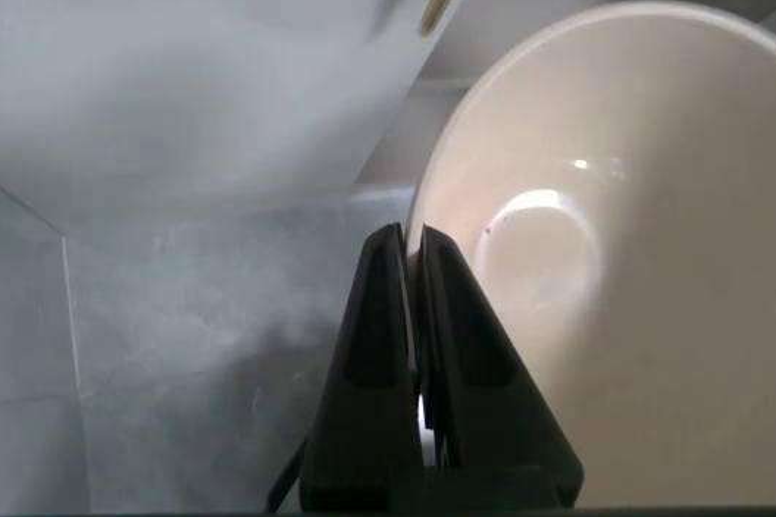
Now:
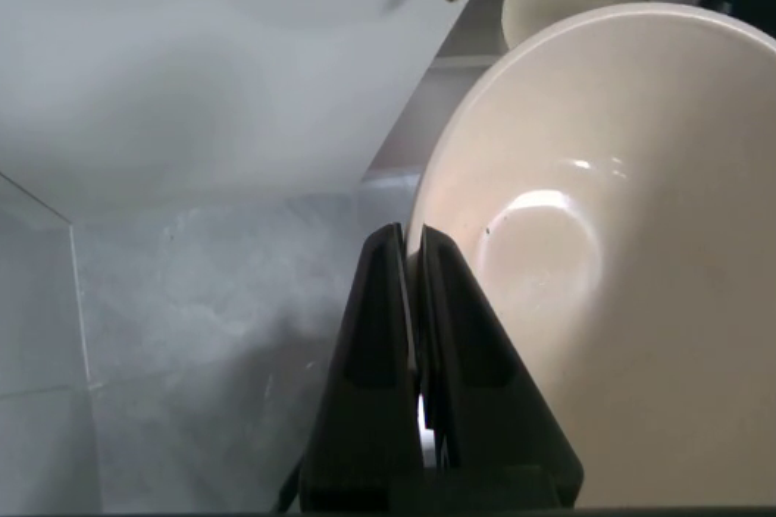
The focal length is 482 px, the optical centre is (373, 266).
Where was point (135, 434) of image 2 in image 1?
[125, 442]
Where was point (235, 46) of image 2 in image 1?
[223, 68]
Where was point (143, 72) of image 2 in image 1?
[135, 92]
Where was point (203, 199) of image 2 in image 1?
[193, 211]
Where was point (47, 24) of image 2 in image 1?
[46, 49]
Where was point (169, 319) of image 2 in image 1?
[159, 329]
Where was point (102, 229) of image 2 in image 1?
[93, 241]
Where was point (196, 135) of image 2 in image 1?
[186, 151]
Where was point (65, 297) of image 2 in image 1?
[56, 307]
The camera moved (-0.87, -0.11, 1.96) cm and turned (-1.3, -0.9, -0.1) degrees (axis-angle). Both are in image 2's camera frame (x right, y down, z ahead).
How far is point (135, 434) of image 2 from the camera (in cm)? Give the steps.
In image 1: (125, 442)
Lens distortion: small
Without the rotation = (125, 442) rotated by (1.3, 0.9, 0.1) degrees = (136, 428)
Parallax in y = 428 − 434 = -6 px, too small to triangulate
Depth ≈ 70.2 cm
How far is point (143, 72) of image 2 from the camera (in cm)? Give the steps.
In image 1: (135, 92)
Lens distortion: small
Without the rotation = (135, 92) rotated by (1.3, 0.9, 0.1) degrees = (143, 81)
Parallax in y = 81 − 72 = 9 px, too small to triangulate
Depth ≈ 34.6 cm
